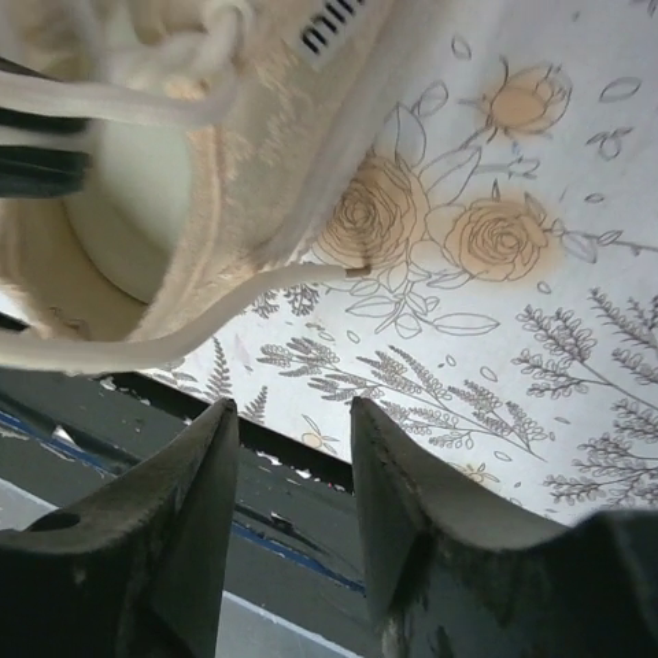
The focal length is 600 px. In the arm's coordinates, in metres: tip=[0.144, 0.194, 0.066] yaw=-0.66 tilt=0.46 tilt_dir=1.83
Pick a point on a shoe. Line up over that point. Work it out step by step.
Shoe: pixel (244, 88)
Spot straight below the gripper: (366, 287)
Error right in the image ≈ -0.008 m
Error up in the image ≈ 0.076 m
Image right, in the arm's axes = (cos(yaw), sin(yaw)) = (cos(-0.66), sin(-0.66)) = (0.790, -0.613)
Image up, in the arm's axes = (-sin(yaw), cos(yaw)) = (0.613, 0.790)
Move = error right * image right + error up * image up = -0.008 * (0.790, -0.613) + 0.076 * (0.613, 0.790) = (0.040, 0.065) m
Goal = tip + move = (0.144, 0.194) + (0.040, 0.065) = (0.184, 0.259) m
Length of the move = sqrt(0.040^2 + 0.065^2) = 0.076 m
Lined up before moving (within 0.02 m)? 0.076 >= 0.02, so no
